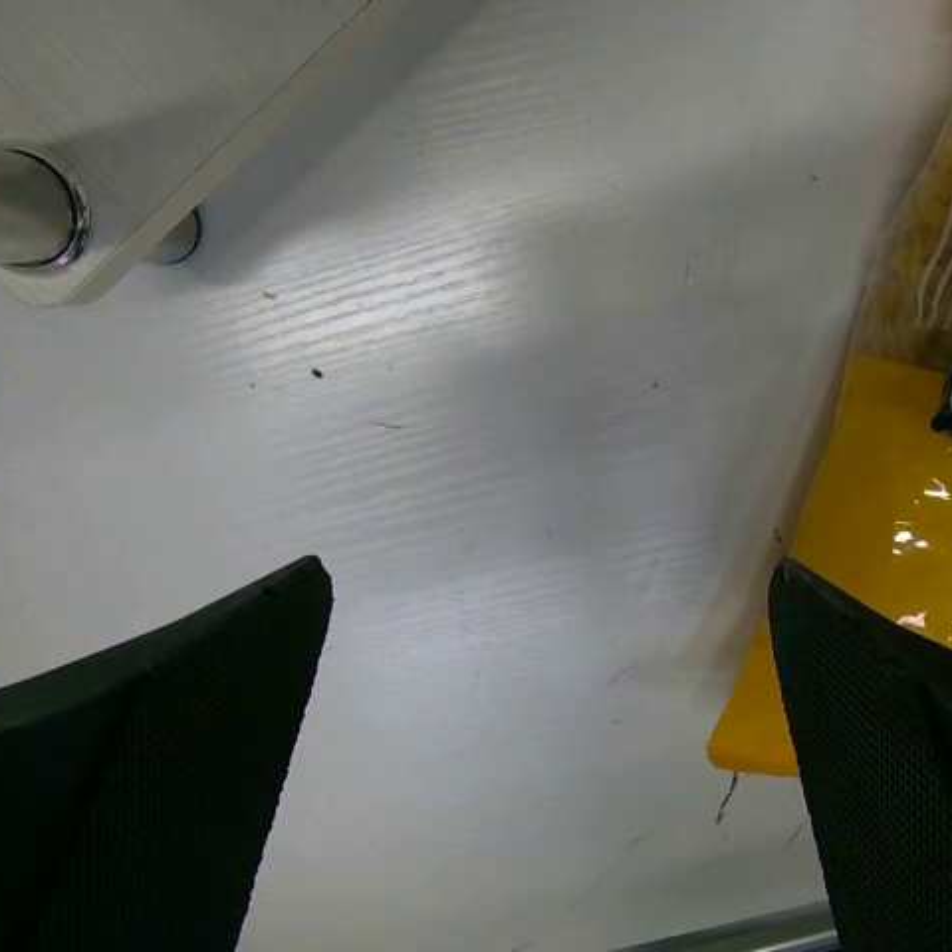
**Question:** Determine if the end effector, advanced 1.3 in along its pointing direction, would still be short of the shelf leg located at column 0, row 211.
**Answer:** yes

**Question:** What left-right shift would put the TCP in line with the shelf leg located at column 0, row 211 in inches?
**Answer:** 5 in left

